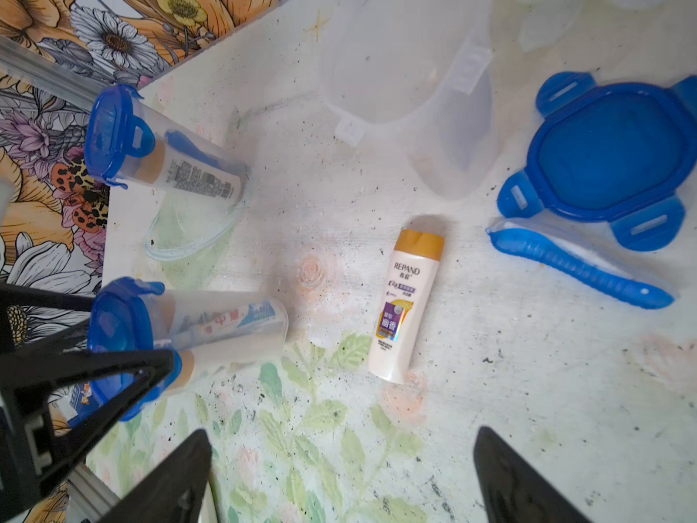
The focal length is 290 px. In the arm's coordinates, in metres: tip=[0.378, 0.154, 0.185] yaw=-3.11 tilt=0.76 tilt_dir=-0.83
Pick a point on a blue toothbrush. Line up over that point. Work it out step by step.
Blue toothbrush: at (576, 266)
Going straight down, the gripper lands at: (454, 356)
Error right in the image ≈ 0.083 m
Error up in the image ≈ 0.064 m
Image right, in the arm's axes = (cos(yaw), sin(yaw)) = (cos(-3.11), sin(-3.11)) = (-1.000, -0.032)
Image up, in the arm's axes = (-sin(yaw), cos(yaw)) = (0.032, -1.000)
Move = error right × image right + error up × image up = 0.083 × (-1.000, -0.032) + 0.064 × (0.032, -1.000) = (-0.081, -0.067) m
Target = tip + move = (0.378, 0.154) + (-0.081, -0.067) = (0.297, 0.087) m
Length of the move = √((-0.081)² + (-0.067)²) = 0.105 m
Lined up before moving (within 0.02 m)? 0.105 ≥ 0.02, so no
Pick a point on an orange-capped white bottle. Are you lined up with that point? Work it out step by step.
Orange-capped white bottle: at (407, 308)
Going straight down, the gripper lands at: (454, 356)
Error right in the image ≈ -0.030 m
Error up in the image ≈ 0.037 m
Image right, in the arm's axes = (cos(yaw), sin(yaw)) = (cos(-3.11), sin(-3.11)) = (-1.000, -0.032)
Image up, in the arm's axes = (-sin(yaw), cos(yaw)) = (0.032, -1.000)
Move = error right × image right + error up × image up = -0.030 × (-1.000, -0.032) + 0.037 × (0.032, -1.000) = (0.031, -0.036) m
Target = tip + move = (0.378, 0.154) + (0.031, -0.036) = (0.409, 0.118) m
Length of the move = √(0.031² + (-0.036)²) = 0.048 m
Lined up (within 0.02 m)? 0.048 ≥ 0.02, so no
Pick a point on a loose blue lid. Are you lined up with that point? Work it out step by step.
Loose blue lid: at (614, 154)
Going straight down, the gripper lands at: (454, 356)
Error right in the image ≈ 0.106 m
Error up in the image ≈ 0.135 m
Image right, in the arm's axes = (cos(yaw), sin(yaw)) = (cos(-3.11), sin(-3.11)) = (-1.000, -0.032)
Image up, in the arm's axes = (-sin(yaw), cos(yaw)) = (0.032, -1.000)
Move = error right × image right + error up × image up = 0.106 × (-1.000, -0.032) + 0.135 × (0.032, -1.000) = (-0.102, -0.138) m
Target = tip + move = (0.378, 0.154) + (-0.102, -0.138) = (0.276, 0.016) m
Length of the move = √((-0.102)² + (-0.138)²) = 0.172 m
Lined up (within 0.02 m)? 0.172 ≥ 0.02, so no
